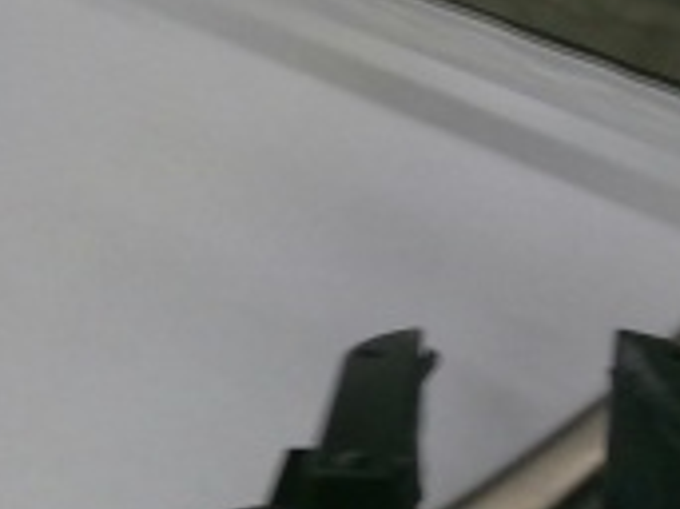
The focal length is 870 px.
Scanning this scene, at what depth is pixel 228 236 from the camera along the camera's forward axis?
171 millimetres

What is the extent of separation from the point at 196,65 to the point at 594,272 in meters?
0.098

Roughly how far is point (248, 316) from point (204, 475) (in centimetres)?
3.1

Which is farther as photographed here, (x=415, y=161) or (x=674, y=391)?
(x=415, y=161)

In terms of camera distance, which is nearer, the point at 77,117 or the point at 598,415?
the point at 598,415

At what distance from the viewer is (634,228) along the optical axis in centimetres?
15.9

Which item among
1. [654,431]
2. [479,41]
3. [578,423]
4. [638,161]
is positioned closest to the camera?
[654,431]

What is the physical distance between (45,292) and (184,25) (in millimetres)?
70

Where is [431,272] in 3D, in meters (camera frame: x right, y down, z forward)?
(0.017, 0.004, 0.160)

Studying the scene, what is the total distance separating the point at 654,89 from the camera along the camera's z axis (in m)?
0.176

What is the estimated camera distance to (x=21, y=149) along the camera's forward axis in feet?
0.623

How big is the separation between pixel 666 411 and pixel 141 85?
145mm

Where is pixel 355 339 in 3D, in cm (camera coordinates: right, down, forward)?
(0.3, 1.6, 15.5)

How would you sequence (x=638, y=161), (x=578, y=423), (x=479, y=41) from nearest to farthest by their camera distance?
(x=578, y=423) < (x=638, y=161) < (x=479, y=41)

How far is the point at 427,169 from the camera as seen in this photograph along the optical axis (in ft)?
0.568

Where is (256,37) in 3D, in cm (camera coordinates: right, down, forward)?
(-1.8, -4.7, 19.8)

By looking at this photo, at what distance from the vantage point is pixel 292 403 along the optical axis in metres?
0.150

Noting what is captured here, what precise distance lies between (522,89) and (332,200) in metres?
0.047

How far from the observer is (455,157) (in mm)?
174

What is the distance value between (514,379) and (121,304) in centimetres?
7.4

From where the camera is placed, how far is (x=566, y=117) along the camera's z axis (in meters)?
0.175

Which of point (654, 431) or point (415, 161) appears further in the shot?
point (415, 161)

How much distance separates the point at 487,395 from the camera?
0.146 m
